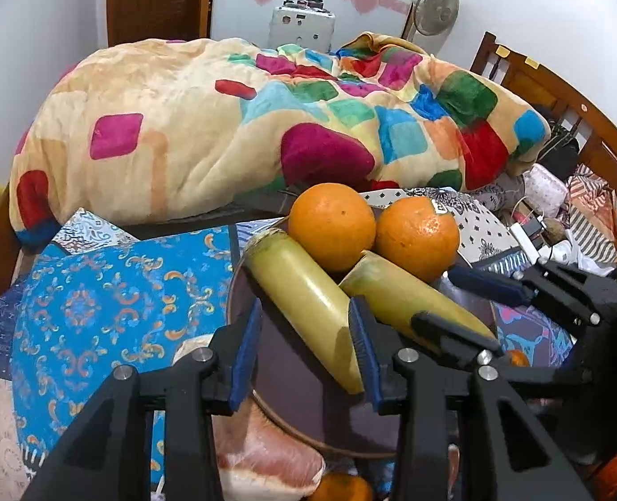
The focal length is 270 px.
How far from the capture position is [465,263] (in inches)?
8.22

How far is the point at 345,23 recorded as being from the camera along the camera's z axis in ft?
4.62

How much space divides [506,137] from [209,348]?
66.5cm

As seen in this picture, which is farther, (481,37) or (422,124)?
(481,37)

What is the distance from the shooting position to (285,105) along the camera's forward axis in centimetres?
36.4

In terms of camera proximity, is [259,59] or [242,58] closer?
[242,58]

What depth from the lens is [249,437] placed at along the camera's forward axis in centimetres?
11.1

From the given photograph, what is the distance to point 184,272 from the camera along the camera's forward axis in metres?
0.19

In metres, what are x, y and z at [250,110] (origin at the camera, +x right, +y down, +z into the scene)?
(-0.092, -0.220, 0.384)

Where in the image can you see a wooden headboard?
(542, 81)

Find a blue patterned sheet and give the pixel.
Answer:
(105, 303)

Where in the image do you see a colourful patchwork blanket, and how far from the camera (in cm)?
[226,125], 37.0 cm

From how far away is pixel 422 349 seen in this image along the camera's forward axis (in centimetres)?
14.6

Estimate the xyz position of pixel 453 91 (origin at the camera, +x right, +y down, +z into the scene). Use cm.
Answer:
(37.1, -39.7, 53.8)

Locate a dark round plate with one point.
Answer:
(288, 397)

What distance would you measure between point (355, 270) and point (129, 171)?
1.112 ft

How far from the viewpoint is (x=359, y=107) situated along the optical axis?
1.509ft

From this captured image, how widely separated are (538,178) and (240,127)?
93.1 cm

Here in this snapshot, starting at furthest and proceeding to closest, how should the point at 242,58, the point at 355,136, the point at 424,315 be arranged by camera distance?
the point at 242,58 > the point at 355,136 > the point at 424,315

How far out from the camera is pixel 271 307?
0.17 meters

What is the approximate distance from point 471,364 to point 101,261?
0.849 ft
